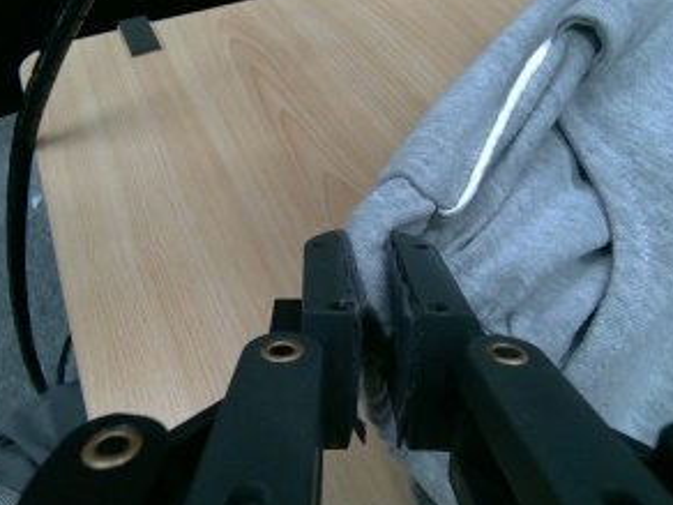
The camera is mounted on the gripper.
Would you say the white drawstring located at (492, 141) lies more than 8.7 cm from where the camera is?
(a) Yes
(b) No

(a) Yes

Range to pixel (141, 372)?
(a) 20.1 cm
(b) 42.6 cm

(a) 20.1 cm

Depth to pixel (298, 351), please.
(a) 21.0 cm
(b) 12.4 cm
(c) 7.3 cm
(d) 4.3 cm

(c) 7.3 cm

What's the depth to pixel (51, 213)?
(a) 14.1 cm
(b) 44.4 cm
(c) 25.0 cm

(c) 25.0 cm

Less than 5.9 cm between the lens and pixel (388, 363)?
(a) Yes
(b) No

(b) No

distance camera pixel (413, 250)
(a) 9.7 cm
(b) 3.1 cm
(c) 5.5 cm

(a) 9.7 cm

